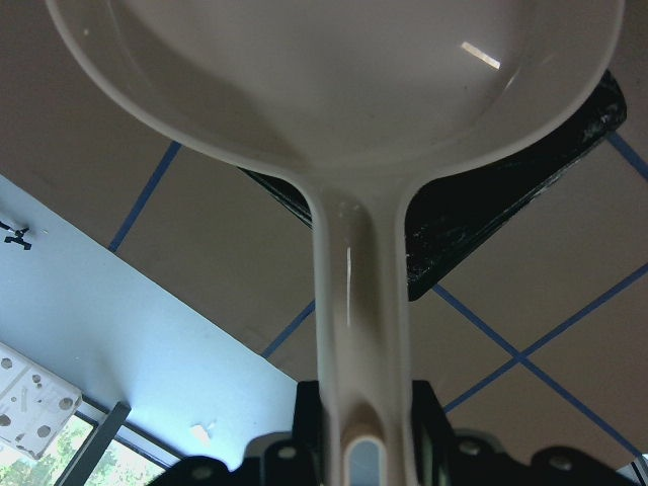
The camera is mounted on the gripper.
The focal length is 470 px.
The nearer to the camera, of the spot at (531, 360) and the spot at (11, 61), is the spot at (11, 61).
The estimated distance from the spot at (369, 22) to the spot at (441, 463) is 19.0 centimetres.
The depth gap between the spot at (357, 273) and the farther spot at (369, 22) is 7.2 centimetres.
The spot at (437, 29) appears at a camera distance of 22.2 centimetres.
Along the camera's viewing axis, the spot at (25, 349) is 175.4 centimetres out.
The spot at (441, 463) sits 11.6 centimetres from the camera.
The distance of the spot at (25, 349) from the spot at (357, 273) is about 200.4 centimetres.
